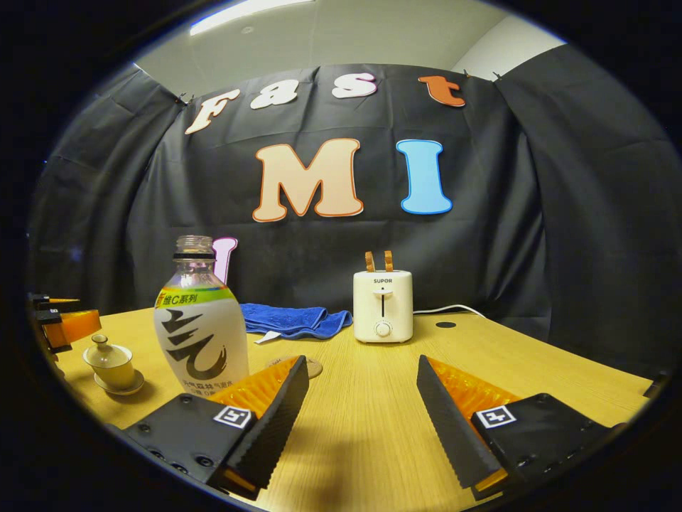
Q: Given 33 cm, is the spot at column 528, row 202 nearer the camera than that? (yes/no)
A: no
Q: How far does the camera sit from the spot at column 430, row 372, in centimetres?
A: It's 11.7 cm away.
Q: What is the distance between the camera and the spot at column 258, row 422, in centimetres?
A: It's 6.7 cm away.
Q: Could you estimate how far the spot at column 265, row 227 is from the camera, in centimetres?
A: Looks like 74.5 cm.
Q: Tell me how far into the scene the spot at column 423, row 412 sits, measured from the camera. Measure in centimetres.
A: Approximately 19.3 cm.
